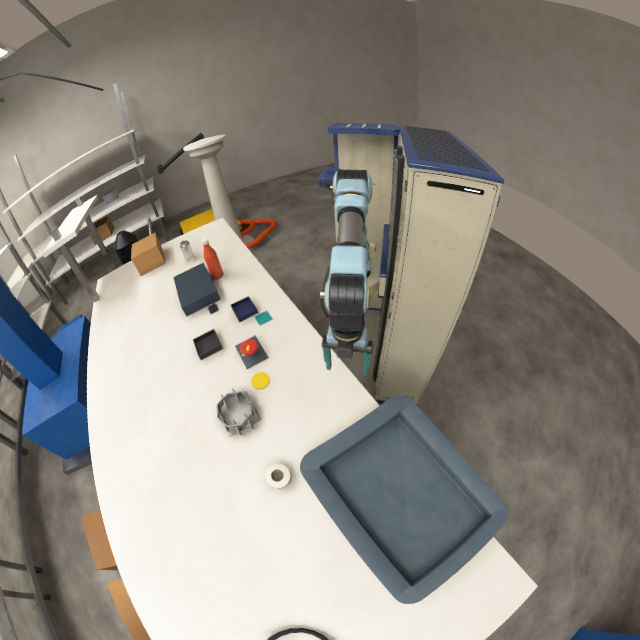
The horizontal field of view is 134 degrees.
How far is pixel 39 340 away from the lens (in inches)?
46.43

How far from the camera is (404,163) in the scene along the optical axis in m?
0.680

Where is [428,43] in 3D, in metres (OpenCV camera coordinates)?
(2.477, -6.313, 3.549)

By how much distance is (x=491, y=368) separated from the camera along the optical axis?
1750mm

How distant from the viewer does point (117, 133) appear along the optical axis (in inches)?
104.36

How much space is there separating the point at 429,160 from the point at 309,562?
1083mm

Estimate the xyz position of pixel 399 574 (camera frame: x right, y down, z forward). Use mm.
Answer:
(190, 609, 431)

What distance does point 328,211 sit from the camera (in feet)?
11.544

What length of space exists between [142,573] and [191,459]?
1.469 feet

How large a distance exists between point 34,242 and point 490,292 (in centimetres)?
658.2

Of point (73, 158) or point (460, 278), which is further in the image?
point (73, 158)

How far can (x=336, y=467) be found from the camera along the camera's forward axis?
0.677 meters

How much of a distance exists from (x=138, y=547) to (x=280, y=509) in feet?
1.644

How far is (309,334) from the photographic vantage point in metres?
1.018

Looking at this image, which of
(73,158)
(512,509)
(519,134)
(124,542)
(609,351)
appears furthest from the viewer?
(519,134)

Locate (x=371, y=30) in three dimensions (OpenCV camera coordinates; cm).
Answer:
(105.7, -594.4, 324.4)

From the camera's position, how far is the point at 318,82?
376.6 centimetres

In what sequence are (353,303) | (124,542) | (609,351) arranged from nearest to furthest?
1. (353,303)
2. (124,542)
3. (609,351)

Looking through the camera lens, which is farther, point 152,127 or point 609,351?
point 152,127

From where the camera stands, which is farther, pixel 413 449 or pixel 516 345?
pixel 516 345

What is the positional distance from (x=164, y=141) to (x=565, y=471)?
238.76 inches

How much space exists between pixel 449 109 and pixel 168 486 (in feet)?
24.151

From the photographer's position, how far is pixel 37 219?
7.188 ft
